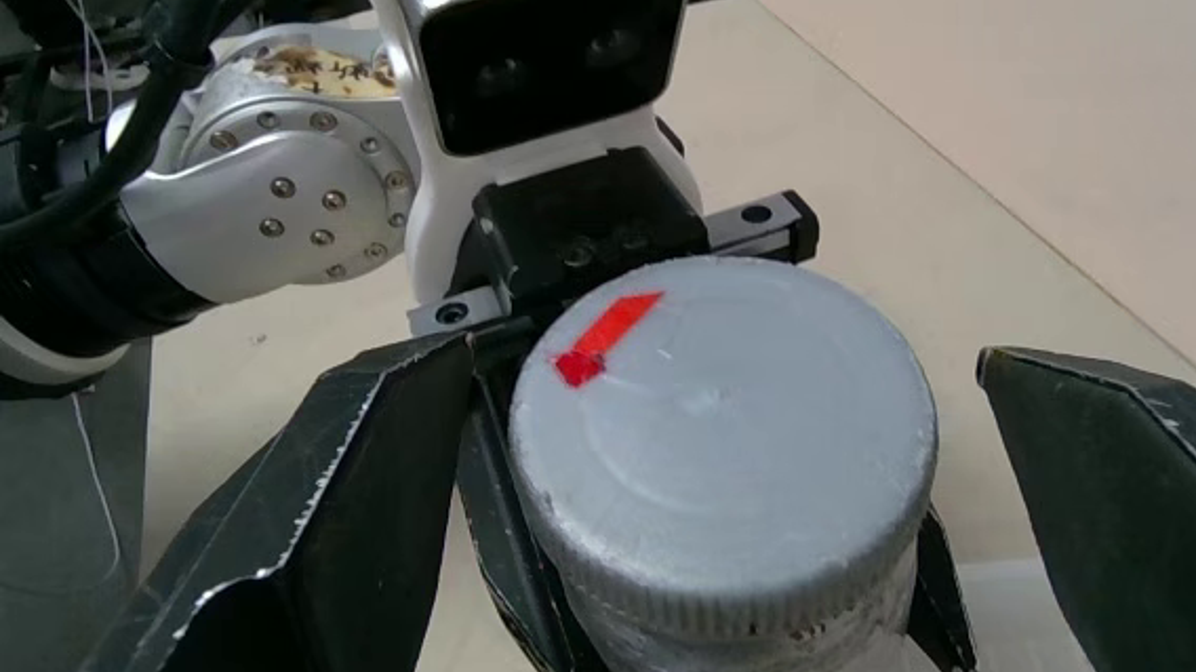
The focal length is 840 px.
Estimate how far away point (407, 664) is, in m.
0.075
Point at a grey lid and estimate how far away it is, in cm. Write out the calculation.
Position in the image: (727, 409)
Edges: (512, 446), (935, 446)
Span in the image = 935 - 512 = 423 px
Physical span ≈ 4.6 cm
Depth = focal length × physical span / span in the image = 840 × 4.6 / 423 = 9.1 cm
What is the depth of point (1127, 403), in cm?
7.6
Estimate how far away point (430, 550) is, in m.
0.082
